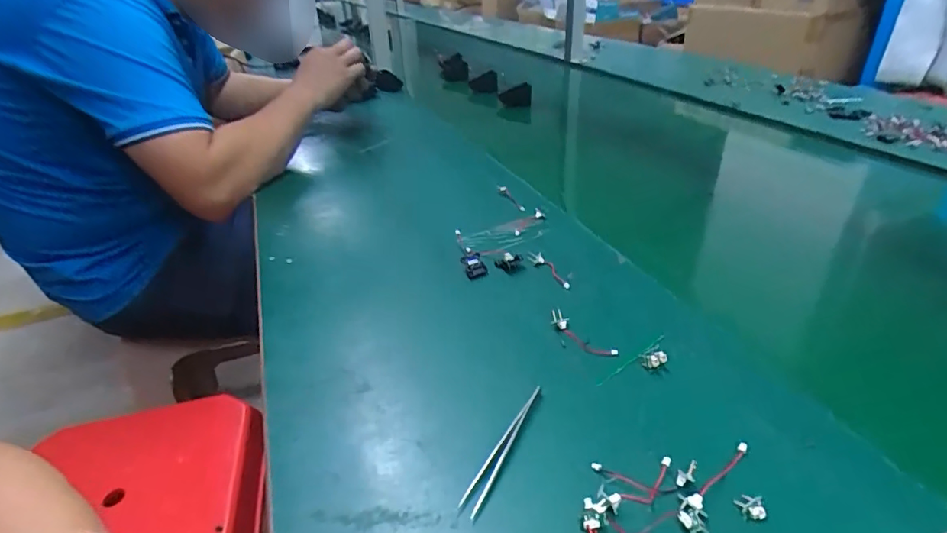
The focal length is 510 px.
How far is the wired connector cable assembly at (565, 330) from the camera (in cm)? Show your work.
Opposite edges: (551, 311), (616, 356)
Physical span ~ 6.4 cm
Span in pixels = sqrt((616 - 551)**2 + (356 - 311)**2) = 79 px
Depth = focal length * physical span / span in pixels = 510 * 6.4 / 79 = 41.3 cm
